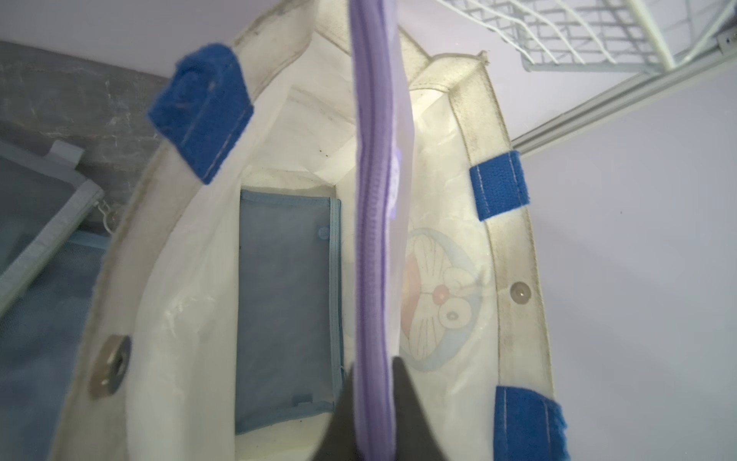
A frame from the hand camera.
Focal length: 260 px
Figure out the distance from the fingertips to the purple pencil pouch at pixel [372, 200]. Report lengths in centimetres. 7cm
